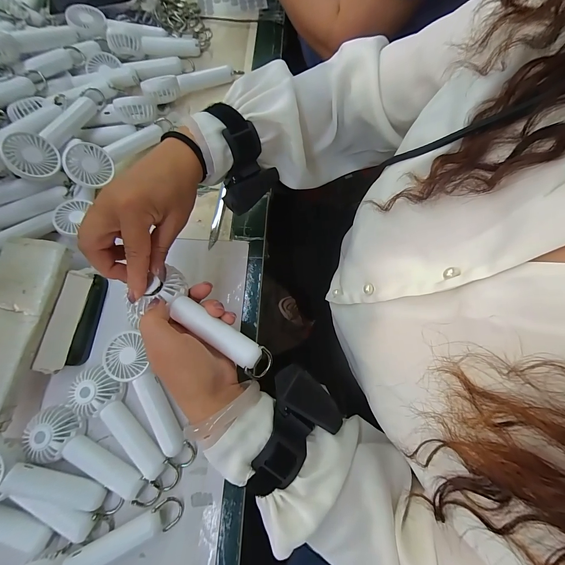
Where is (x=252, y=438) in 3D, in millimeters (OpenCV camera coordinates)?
(-24, 122, 220)

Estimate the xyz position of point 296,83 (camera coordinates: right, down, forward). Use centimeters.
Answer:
(1.4, -20.9, 27.7)

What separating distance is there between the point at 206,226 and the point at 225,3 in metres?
0.474

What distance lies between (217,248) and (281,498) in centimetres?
28.9

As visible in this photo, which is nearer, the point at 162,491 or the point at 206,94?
the point at 162,491

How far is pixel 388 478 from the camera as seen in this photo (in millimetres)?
249

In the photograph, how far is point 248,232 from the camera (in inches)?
15.29

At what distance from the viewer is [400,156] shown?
0.766 feet

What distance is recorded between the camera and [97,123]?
409mm

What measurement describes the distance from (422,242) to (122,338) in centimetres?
33.5

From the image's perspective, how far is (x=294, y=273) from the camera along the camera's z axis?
712 millimetres

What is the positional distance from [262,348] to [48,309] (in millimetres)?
271

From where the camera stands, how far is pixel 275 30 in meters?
0.486

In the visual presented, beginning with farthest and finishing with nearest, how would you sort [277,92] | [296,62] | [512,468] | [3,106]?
[296,62] > [3,106] > [277,92] > [512,468]

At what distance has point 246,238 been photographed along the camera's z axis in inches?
15.30

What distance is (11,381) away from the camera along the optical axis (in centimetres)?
29.5

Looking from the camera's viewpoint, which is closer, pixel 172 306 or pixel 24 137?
pixel 172 306

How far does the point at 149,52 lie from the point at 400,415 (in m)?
0.639

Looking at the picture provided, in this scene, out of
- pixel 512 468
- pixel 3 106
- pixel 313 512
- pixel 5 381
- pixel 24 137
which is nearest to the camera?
pixel 512 468

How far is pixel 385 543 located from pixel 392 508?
0.078ft

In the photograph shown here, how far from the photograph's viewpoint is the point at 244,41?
1.601 ft

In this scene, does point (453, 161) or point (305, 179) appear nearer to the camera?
point (453, 161)

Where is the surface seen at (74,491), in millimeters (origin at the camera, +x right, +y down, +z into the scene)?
(-221, 221, 297)
